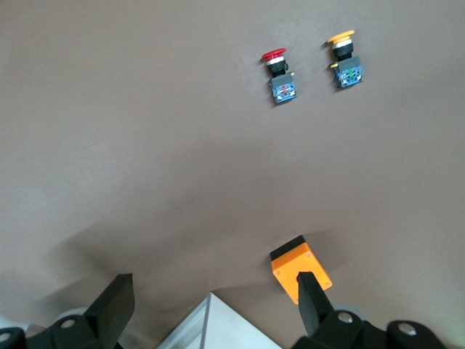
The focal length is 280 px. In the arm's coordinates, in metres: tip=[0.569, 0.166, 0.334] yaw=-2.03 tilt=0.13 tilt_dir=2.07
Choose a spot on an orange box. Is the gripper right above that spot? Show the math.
Orange box: pixel (294, 257)
Where the gripper would land: (239, 167)
Error right in the image ≈ 0.091 m
Error up in the image ≈ -0.140 m
Image right, in the arm's axes = (cos(yaw), sin(yaw)) = (cos(-2.03), sin(-2.03)) = (-0.443, -0.896)
Image up, in the arm's axes = (-sin(yaw), cos(yaw)) = (0.896, -0.443)
Move = error right · image right + error up · image up = 0.091 · (-0.443, -0.896) + (-0.140) · (0.896, -0.443) = (-0.166, -0.020) m
New position = tip + move = (0.569, 0.166) + (-0.166, -0.020) = (0.403, 0.146) m
Distance to move = √((-0.166)² + (-0.020)²) = 0.167 m
Lined up (within 0.02 m)? 0.167 ≥ 0.02, so no
